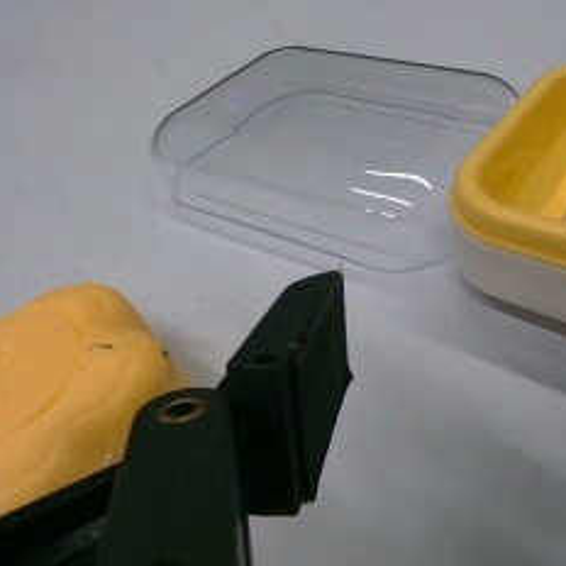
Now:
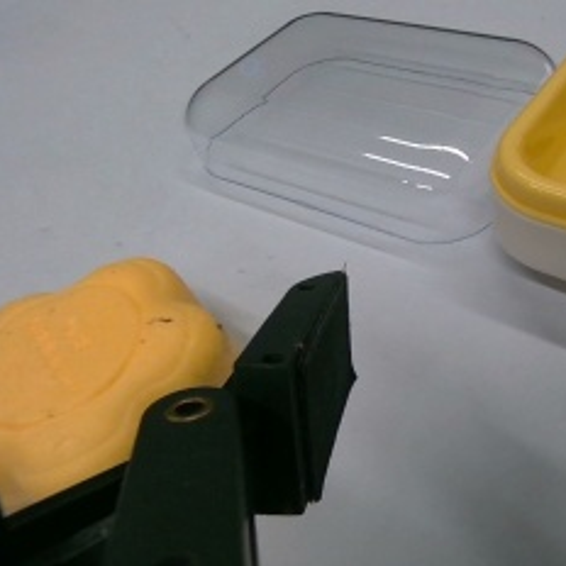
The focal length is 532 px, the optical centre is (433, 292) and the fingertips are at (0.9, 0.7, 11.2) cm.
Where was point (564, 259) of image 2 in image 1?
[526, 287]
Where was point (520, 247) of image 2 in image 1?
[481, 275]
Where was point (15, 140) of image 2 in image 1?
out of view
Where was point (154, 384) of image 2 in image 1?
[89, 413]
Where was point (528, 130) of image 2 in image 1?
[487, 159]
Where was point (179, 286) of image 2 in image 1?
[127, 312]
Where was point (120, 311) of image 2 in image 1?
[60, 336]
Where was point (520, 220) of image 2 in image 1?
[480, 248]
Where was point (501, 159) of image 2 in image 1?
[459, 188]
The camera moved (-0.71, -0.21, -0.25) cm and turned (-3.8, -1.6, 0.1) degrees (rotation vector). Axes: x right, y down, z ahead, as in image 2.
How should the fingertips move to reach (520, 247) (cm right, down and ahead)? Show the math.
In image 1: (481, 275)
Lens distortion: small
With the camera's turn undone = (481, 275) rotated by (3.8, 1.6, -0.1) degrees = (496, 239)
Disparity in x = 496 - 520 = -24 px
Pixels from centre = 496 - 433 = 63 px
Depth = (focal length * move right - pixels from centre * move ahead) / disparity = (532 * (-0.71) - 63 * (-0.25)) / (-24) = (-377.72 - (-15.75)) / (-24) = -361.97 / (-24) = 15.1 cm
Right of the camera = (x - centre x) * depth / focal length = (520 - 433) * 15.1 / 532 = 2.5 cm
Down from the camera = (y - centre y) * depth / focal length = (247 - 292) * 15.1 / 532 = -1.3 cm
From the fingertips = (right, down, depth) - fingertips = (2.5, -1.3, 15.1) - (0.9, 0.7, 11.2) = (1.6, -2.0, 3.9) cm
Is that point where the fingertips would close? no
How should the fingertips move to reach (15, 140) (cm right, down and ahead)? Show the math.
In image 1: out of view, so can't triangulate
Depth: about 24.4 cm
Right of the camera: about -19.4 cm
Down from the camera: about -7.1 cm
From the fingertips = (right, down, depth) - fingertips = (-19.4, -7.1, 24.4) - (0.9, 0.7, 11.2) = (-20.3, -7.8, 13.2) cm
Is that point where the fingertips would close? no
